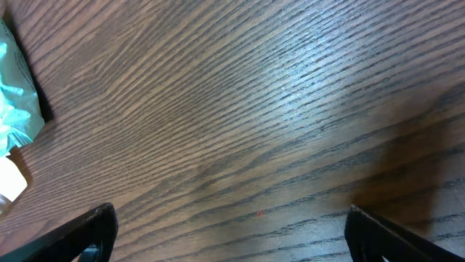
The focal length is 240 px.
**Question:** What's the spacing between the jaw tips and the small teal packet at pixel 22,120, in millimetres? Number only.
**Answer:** 184

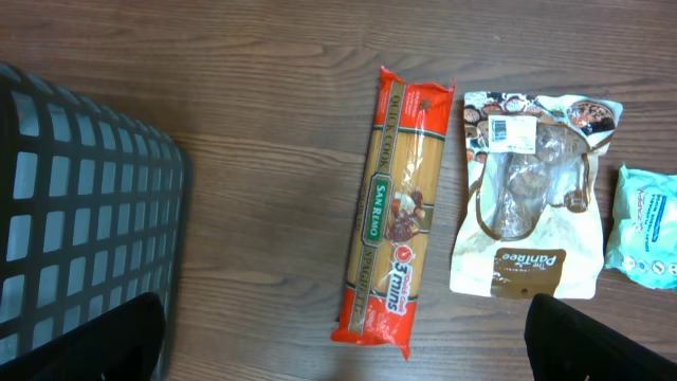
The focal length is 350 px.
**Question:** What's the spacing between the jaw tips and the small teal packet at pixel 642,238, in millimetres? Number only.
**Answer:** 409

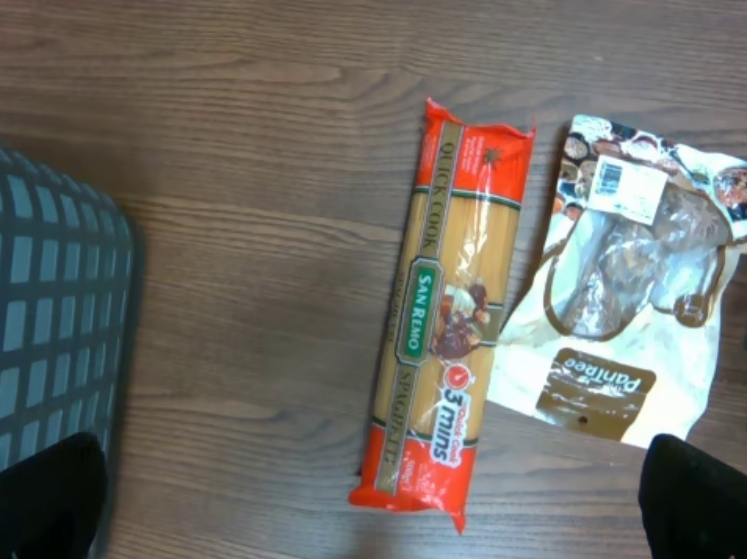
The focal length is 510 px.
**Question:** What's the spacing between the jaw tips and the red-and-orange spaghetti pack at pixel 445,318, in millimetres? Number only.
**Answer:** 280

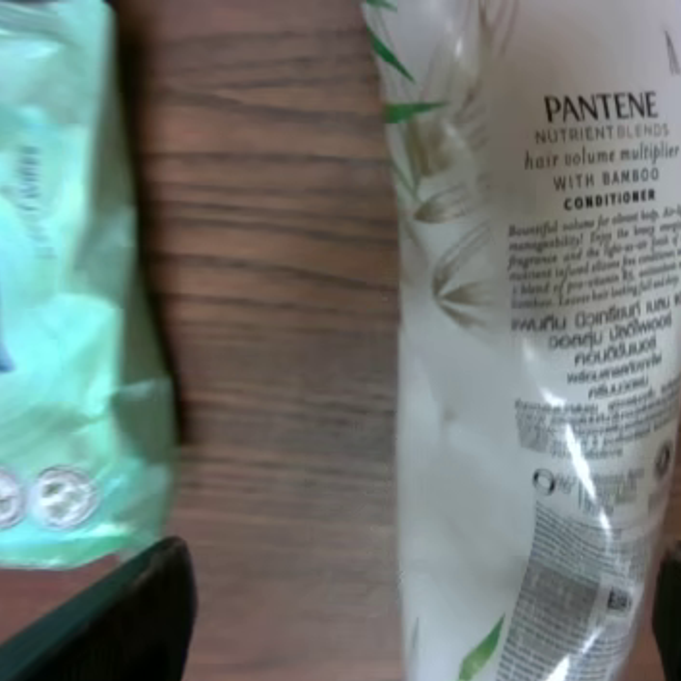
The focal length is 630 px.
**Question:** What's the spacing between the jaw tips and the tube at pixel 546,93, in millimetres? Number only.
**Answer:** 75

